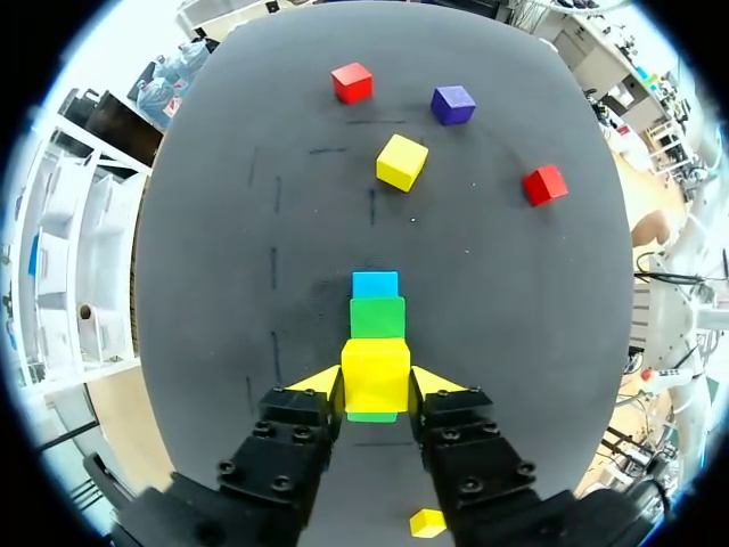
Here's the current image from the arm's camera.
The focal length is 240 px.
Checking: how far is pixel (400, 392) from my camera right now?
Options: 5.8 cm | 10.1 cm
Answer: 10.1 cm
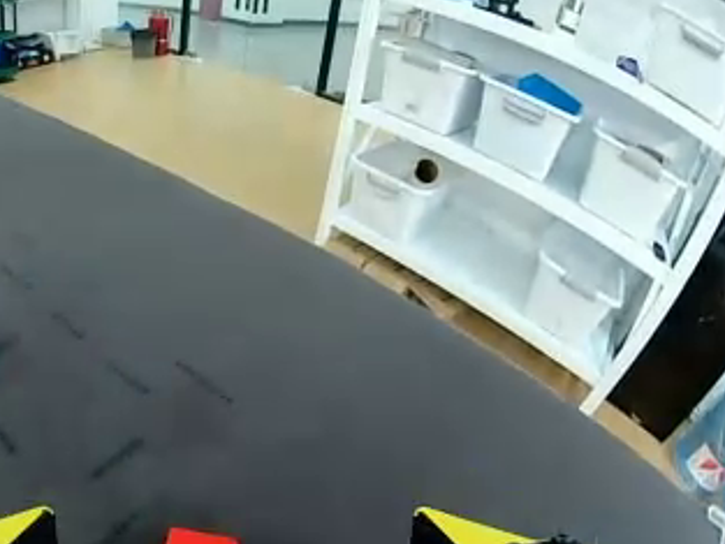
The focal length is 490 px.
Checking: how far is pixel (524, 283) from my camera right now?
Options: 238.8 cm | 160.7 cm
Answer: 160.7 cm
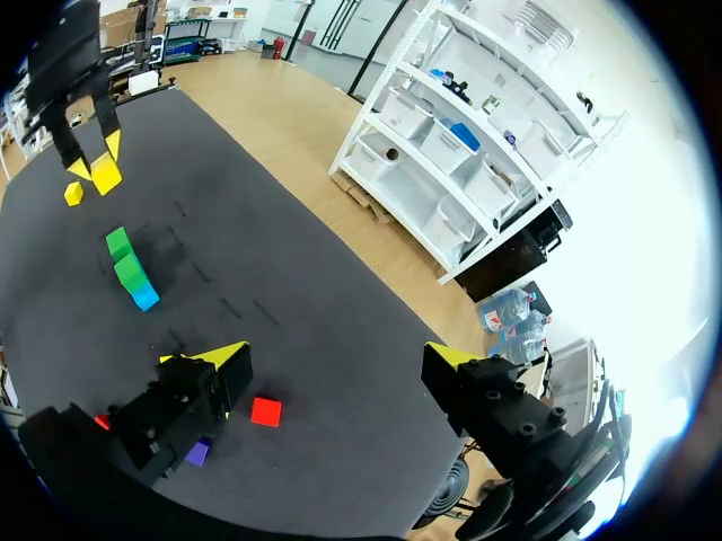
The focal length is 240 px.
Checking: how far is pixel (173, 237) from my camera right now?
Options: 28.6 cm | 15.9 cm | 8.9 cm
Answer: 28.6 cm
